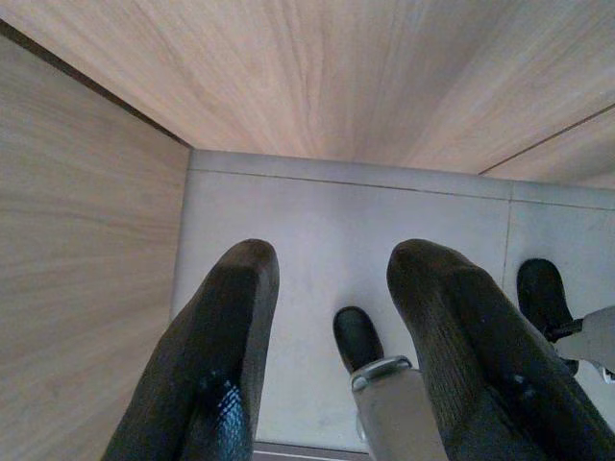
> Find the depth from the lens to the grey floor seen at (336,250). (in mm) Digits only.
680
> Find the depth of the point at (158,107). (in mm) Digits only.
454
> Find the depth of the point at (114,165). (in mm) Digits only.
455
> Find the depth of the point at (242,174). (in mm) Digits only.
694
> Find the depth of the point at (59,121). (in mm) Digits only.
364
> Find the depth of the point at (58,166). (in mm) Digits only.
370
